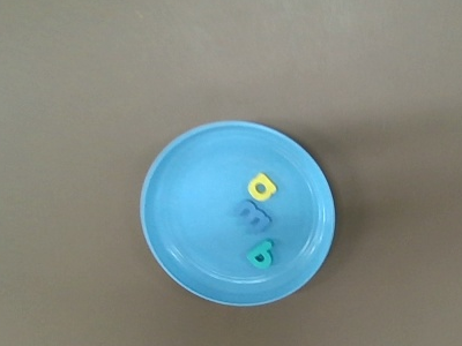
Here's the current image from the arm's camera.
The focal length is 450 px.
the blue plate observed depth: 47 centimetres
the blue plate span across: 20 centimetres
